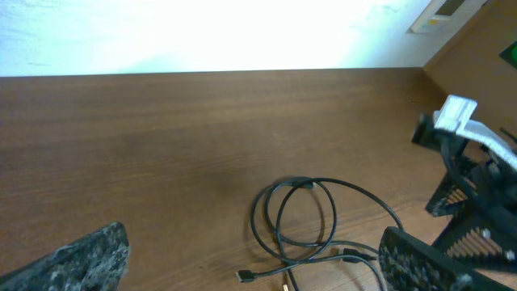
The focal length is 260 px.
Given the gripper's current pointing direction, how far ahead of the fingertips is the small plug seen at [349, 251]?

Around 9.8 in.

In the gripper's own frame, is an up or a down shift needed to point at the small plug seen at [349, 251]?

Down.

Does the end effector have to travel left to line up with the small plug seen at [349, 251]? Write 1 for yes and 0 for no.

0

